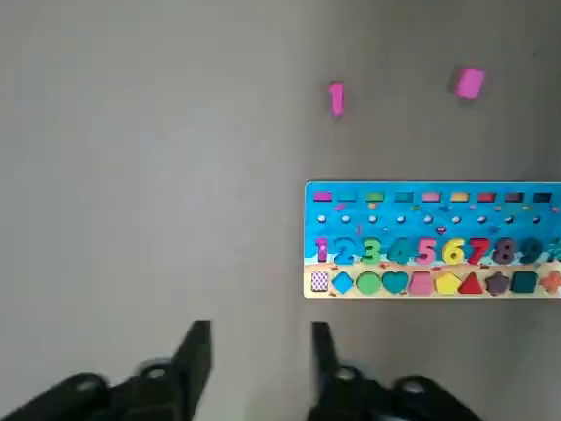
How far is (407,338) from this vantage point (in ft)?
1.933

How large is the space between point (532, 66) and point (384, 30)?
190 millimetres

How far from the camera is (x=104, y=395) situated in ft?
0.346

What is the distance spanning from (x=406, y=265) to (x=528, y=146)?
0.223m

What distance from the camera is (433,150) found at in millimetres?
499

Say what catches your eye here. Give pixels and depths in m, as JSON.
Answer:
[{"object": "toy board", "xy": [448, 232], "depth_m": 0.531}, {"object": "wider block", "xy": [470, 84], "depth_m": 0.461}]

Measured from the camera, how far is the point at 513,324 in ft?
1.893

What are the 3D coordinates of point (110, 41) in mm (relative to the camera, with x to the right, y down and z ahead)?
(-207, -206, 466)

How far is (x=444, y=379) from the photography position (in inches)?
24.10

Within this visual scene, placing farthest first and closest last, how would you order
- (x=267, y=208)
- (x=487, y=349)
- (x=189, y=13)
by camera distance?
1. (x=487, y=349)
2. (x=267, y=208)
3. (x=189, y=13)

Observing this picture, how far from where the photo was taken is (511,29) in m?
0.454

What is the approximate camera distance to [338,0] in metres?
0.448

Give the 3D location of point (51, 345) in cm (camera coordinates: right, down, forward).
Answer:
(-36.8, 21.7, 60.6)

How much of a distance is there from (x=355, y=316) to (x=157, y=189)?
0.345m

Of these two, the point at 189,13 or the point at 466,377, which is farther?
the point at 466,377

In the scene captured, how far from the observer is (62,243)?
0.550 meters

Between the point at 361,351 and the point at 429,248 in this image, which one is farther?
the point at 361,351

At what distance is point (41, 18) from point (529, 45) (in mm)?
589
